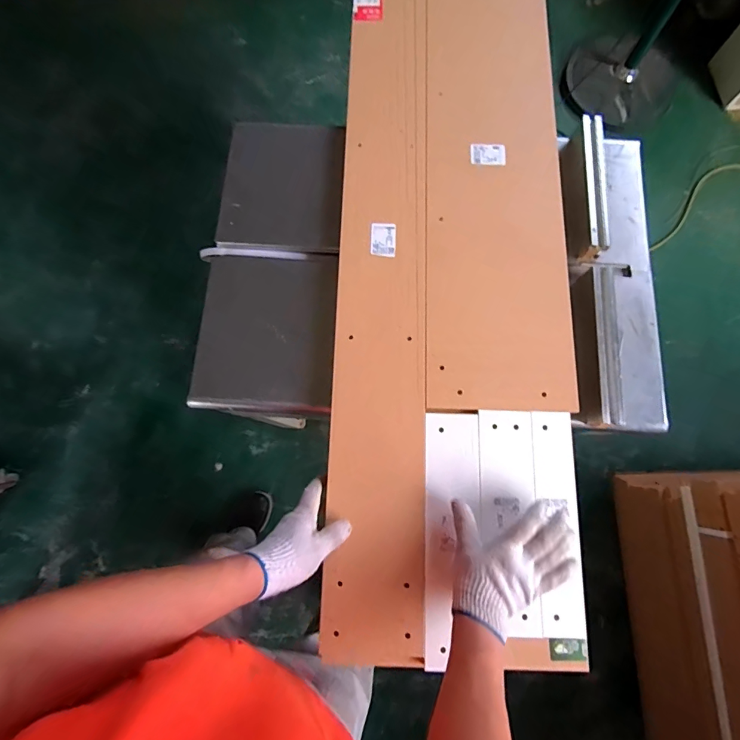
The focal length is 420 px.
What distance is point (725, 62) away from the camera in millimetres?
1470

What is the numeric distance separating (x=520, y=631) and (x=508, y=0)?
107.0cm

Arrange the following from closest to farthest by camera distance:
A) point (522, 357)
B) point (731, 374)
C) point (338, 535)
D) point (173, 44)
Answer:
point (338, 535) → point (522, 357) → point (731, 374) → point (173, 44)

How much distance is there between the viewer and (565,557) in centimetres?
54.6

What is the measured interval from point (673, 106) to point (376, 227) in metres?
1.54

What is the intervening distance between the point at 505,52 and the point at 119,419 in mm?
1477

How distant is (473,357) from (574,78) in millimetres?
1504

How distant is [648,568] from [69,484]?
1.72 m

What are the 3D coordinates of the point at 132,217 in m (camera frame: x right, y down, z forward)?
(-0.893, -0.579, 1.611)

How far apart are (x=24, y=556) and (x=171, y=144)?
153.1 cm

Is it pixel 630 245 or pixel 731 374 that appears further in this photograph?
pixel 731 374

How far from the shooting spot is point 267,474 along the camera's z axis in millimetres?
1393

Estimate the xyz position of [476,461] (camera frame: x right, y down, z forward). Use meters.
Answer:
(0.157, 0.133, 0.613)

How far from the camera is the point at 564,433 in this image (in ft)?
2.02

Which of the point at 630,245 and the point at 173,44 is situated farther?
the point at 173,44

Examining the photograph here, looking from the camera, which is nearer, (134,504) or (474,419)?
(474,419)

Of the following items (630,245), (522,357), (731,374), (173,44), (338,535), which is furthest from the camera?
(173,44)

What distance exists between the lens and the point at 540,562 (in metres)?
0.53

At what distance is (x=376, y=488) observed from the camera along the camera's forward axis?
616mm

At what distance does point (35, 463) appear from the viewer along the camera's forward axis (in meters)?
1.43

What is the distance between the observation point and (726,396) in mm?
1315

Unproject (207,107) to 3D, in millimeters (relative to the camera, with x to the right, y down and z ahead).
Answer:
(-656, -1065, 1694)

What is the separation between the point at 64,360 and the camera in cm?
138.4
